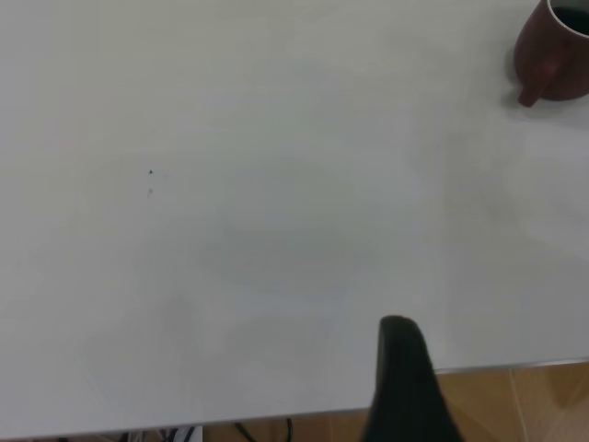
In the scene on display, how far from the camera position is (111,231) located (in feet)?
1.698

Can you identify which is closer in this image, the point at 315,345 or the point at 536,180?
the point at 315,345

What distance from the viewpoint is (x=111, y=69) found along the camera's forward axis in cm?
59.6

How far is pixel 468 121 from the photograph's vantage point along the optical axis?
567mm

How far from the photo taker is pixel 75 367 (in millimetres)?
466

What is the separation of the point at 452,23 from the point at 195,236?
0.364 metres

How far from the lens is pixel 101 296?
1.614ft

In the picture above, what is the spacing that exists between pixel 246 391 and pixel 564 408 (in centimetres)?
118.6

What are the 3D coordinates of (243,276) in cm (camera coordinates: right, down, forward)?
(-5.1, 4.3, 49.9)

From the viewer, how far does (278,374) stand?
0.463 meters

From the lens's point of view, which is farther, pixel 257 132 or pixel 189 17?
pixel 189 17

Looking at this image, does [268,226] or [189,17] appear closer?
[268,226]

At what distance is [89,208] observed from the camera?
0.527m

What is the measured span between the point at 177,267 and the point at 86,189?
12.2cm

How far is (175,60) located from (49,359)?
324 mm

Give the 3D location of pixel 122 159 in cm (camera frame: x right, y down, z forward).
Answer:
(-17.3, -6.6, 54.9)

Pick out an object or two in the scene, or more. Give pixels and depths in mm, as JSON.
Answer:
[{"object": "red cup", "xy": [556, 55], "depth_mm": 510}]

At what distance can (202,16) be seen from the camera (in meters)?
0.627
